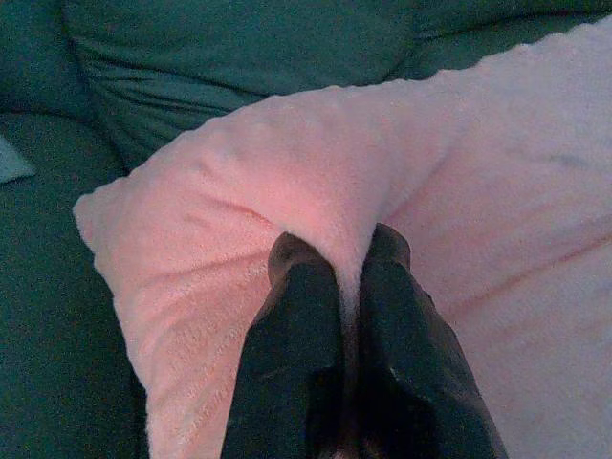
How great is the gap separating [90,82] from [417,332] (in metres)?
0.550

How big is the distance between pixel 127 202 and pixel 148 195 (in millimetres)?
15

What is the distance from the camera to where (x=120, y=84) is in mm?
474

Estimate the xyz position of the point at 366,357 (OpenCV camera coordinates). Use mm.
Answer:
(9, 21, 62)

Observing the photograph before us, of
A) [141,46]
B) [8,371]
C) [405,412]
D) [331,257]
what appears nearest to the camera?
[405,412]

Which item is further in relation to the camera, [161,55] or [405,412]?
[161,55]

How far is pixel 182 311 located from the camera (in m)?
0.118

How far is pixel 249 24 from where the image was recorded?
1.513 ft

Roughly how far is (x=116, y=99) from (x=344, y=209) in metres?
0.495

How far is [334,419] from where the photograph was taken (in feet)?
0.209

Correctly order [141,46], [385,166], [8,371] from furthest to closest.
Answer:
[141,46], [8,371], [385,166]

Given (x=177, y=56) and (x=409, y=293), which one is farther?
(x=177, y=56)

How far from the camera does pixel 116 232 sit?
0.149 metres

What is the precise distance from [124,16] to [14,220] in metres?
0.252

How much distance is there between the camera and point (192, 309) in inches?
4.59

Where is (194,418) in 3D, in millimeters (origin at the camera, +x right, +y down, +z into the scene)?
(-27, 45, 91)

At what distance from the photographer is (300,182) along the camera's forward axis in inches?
3.99

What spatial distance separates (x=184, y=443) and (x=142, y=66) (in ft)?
1.597

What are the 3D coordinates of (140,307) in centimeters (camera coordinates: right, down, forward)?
(-5.6, 2.6, 12.8)

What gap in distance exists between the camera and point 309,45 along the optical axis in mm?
503

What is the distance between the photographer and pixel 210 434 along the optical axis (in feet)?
0.282

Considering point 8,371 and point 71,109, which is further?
point 71,109
